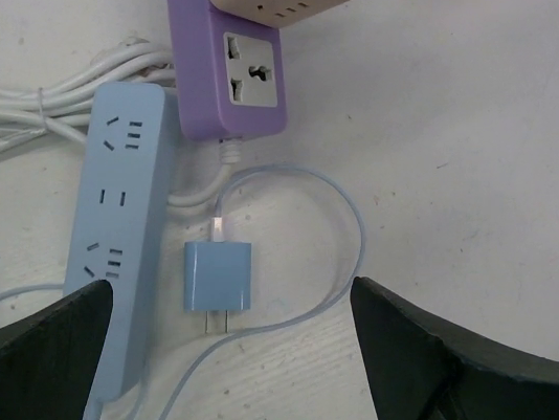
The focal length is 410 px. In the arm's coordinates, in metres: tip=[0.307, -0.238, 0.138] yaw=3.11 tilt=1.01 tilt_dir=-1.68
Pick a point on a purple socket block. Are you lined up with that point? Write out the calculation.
Purple socket block: pixel (227, 63)
Going straight down, the gripper lands at: (216, 284)
Offset right in the image ≈ -0.001 m
Offset up in the image ≈ 0.101 m
Image right, in the arm's axes = (cos(yaw), sin(yaw)) = (cos(3.11), sin(3.11)) = (-1.000, 0.032)
Image up, in the arm's axes = (-sin(yaw), cos(yaw)) = (-0.032, -1.000)
Move = offset right * image right + offset up * image up = -0.001 * (-1.000, 0.032) + 0.101 * (-0.032, -1.000) = (-0.002, -0.101) m
New position = tip + move = (0.307, -0.238) + (-0.002, -0.101) = (0.305, -0.339) m
Length of the move = sqrt((-0.002)^2 + (-0.101)^2) = 0.101 m
Lined up (within 0.02 m)? 0.101 >= 0.02, so no
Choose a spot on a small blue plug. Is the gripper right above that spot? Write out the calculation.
Small blue plug: pixel (218, 278)
Going straight down, the gripper lands at: (216, 284)
Offset right in the image ≈ 0.002 m
Offset up in the image ≈ 0.004 m
Image right, in the arm's axes = (cos(yaw), sin(yaw)) = (cos(3.11), sin(3.11)) = (-1.000, 0.032)
Image up, in the arm's axes = (-sin(yaw), cos(yaw)) = (-0.032, -1.000)
Move = offset right * image right + offset up * image up = 0.002 * (-1.000, 0.032) + 0.004 * (-0.032, -1.000) = (-0.002, -0.004) m
New position = tip + move = (0.307, -0.238) + (-0.002, -0.004) = (0.305, -0.242) m
Length of the move = sqrt((-0.002)^2 + (-0.004)^2) = 0.004 m
Lined up (within 0.02 m)? 0.004 < 0.02, so yes
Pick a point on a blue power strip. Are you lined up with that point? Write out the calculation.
Blue power strip: pixel (117, 246)
Going straight down, the gripper lands at: (216, 284)
Offset right in the image ≈ -0.057 m
Offset up in the image ≈ 0.021 m
Image right, in the arm's axes = (cos(yaw), sin(yaw)) = (cos(3.11), sin(3.11)) = (-1.000, 0.032)
Image up, in the arm's axes = (-sin(yaw), cos(yaw)) = (-0.032, -1.000)
Move = offset right * image right + offset up * image up = -0.057 * (-1.000, 0.032) + 0.021 * (-0.032, -1.000) = (0.056, -0.023) m
New position = tip + move = (0.307, -0.238) + (0.056, -0.023) = (0.363, -0.261) m
Length of the move = sqrt(0.056^2 + (-0.023)^2) = 0.061 m
Lined up (within 0.02 m)? 0.061 >= 0.02, so no
